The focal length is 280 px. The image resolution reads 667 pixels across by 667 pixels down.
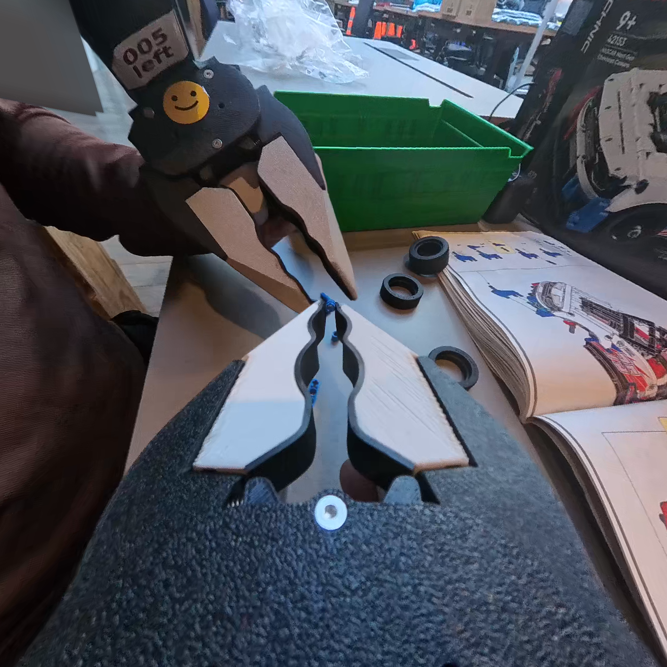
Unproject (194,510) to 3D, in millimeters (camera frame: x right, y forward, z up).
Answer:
(-27, 55, -35)

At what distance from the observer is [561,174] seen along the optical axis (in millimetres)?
381

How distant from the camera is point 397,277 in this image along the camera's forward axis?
0.30 m

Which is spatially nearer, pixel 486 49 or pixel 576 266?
pixel 576 266

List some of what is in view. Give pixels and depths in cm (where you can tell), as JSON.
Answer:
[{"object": "green bin", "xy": [397, 180], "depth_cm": 32.2}, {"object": "open instruction book", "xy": [541, 306], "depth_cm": 26.2}, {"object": "silver screw", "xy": [330, 512], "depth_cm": 5.4}, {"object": "blue pin", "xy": [328, 305]}]

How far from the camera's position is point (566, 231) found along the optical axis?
0.38 meters

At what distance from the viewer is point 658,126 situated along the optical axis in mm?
284

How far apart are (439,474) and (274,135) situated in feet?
0.61

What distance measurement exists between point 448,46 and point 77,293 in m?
4.16

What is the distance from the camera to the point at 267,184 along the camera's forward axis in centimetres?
16.0

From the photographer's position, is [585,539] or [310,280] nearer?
[585,539]

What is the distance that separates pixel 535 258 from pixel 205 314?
37.8 cm

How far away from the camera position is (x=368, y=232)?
14.80 inches

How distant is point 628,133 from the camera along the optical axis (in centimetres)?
30.8

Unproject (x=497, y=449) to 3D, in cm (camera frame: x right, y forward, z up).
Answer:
(4.0, 6.7, -2.8)

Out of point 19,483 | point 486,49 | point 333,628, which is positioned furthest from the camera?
point 486,49

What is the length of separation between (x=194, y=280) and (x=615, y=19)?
1.760ft

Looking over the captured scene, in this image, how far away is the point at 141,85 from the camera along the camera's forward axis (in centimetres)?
15.2
